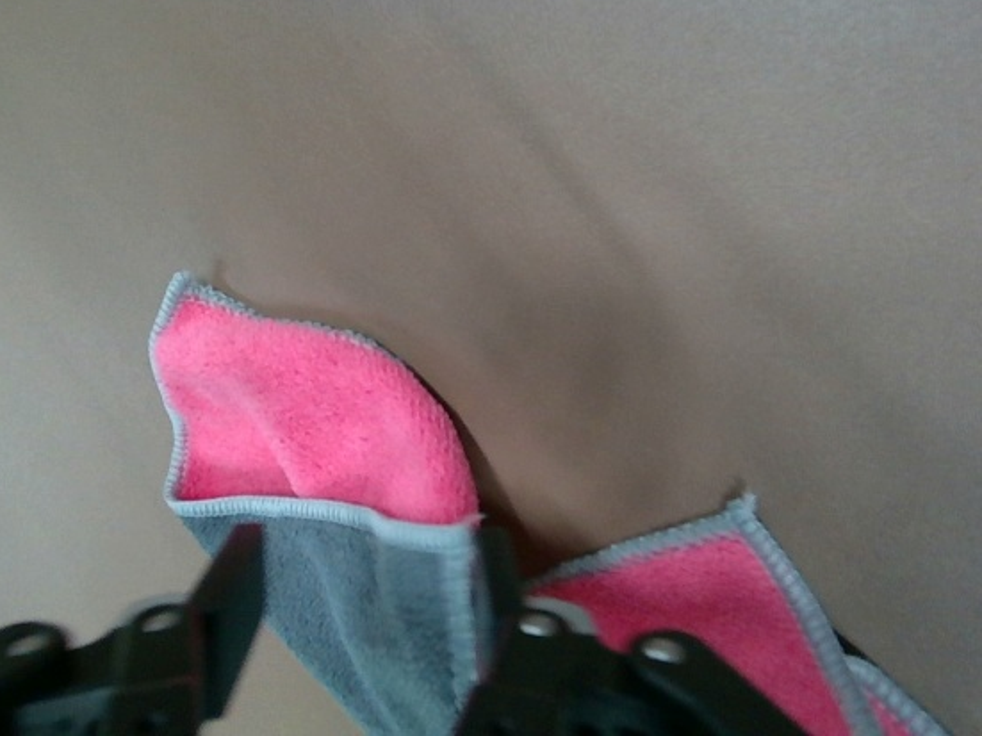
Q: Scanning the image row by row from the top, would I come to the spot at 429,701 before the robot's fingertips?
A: No
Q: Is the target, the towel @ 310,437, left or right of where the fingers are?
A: Left
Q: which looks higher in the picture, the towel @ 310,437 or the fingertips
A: The towel @ 310,437
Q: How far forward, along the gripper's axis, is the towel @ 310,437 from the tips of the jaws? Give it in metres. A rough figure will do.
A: Around 0.04 metres
